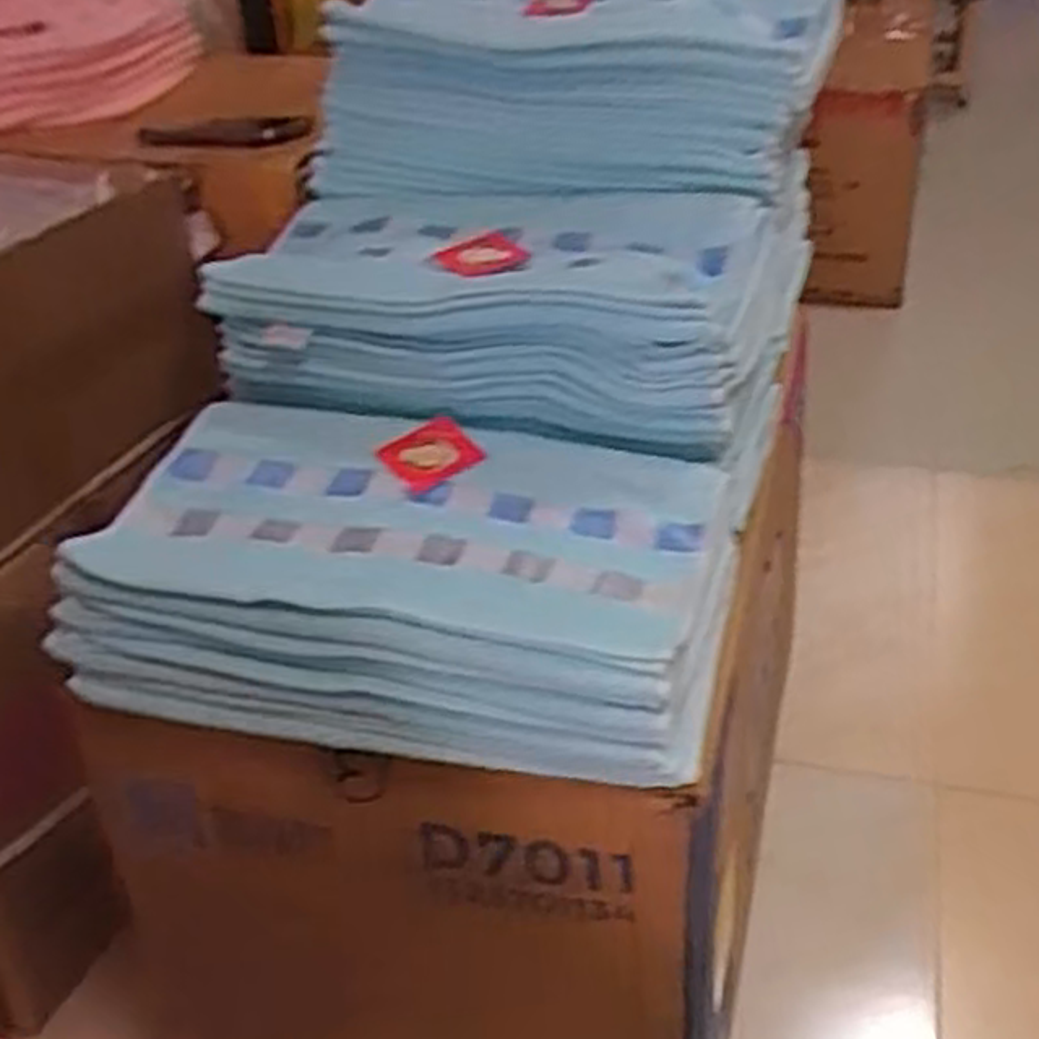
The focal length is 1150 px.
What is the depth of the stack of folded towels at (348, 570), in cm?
65.3
